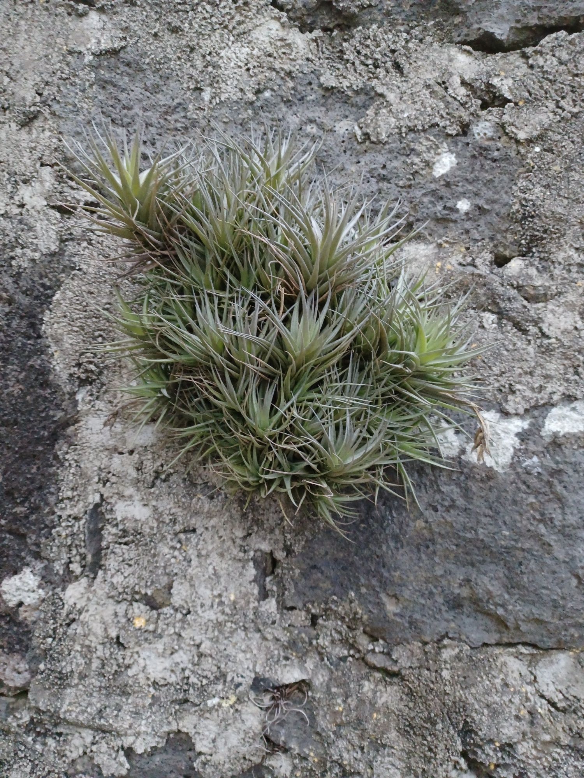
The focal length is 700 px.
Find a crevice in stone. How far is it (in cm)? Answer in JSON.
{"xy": [94, 537], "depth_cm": 45.5}
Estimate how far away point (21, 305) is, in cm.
46.7
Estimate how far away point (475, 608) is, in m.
0.44
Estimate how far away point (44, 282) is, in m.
0.47
